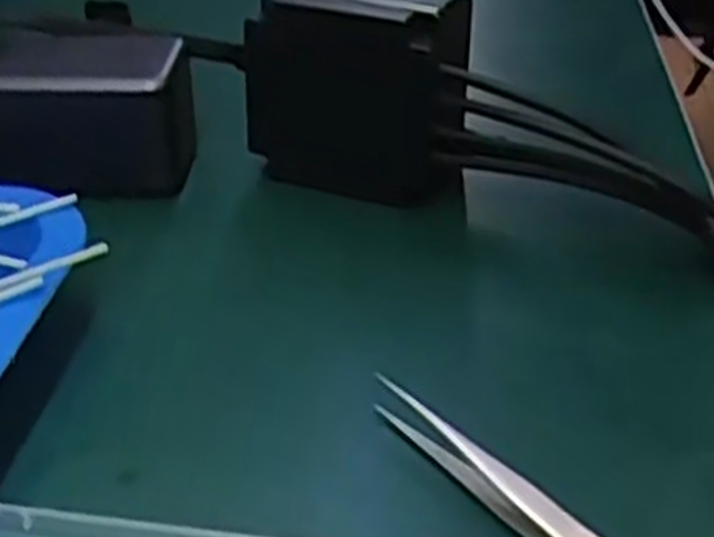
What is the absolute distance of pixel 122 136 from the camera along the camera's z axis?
41.1 cm

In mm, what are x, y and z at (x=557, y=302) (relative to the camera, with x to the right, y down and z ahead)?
(69, 12, 374)

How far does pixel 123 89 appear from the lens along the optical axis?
402 millimetres

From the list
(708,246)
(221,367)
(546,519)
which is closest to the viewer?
(546,519)

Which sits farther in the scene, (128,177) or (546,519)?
(128,177)

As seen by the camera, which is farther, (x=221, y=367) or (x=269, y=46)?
(x=269, y=46)

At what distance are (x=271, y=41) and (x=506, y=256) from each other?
0.121 metres

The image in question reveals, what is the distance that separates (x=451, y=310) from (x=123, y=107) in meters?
0.147

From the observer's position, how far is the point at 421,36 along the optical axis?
1.269 ft

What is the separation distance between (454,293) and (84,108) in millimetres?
158

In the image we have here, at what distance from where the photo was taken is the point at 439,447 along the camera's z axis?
0.982ft

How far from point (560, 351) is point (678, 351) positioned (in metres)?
0.038

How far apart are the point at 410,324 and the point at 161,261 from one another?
0.324 feet

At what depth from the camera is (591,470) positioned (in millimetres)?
317

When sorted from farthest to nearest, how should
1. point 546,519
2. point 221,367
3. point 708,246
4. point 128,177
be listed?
point 128,177 > point 708,246 > point 221,367 > point 546,519

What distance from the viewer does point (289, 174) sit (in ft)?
1.428

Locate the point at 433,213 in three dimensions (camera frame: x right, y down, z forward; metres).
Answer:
(0.029, -0.021, 0.411)

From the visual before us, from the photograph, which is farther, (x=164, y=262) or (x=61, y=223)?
(x=164, y=262)

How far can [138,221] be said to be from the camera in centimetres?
41.6

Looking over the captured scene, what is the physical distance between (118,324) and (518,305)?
0.448ft

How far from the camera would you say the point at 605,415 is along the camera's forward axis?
331 mm

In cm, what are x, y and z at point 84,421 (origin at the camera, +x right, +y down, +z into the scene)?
(-8.1, 4.6, 31.8)

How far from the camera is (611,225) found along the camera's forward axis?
15.36 inches
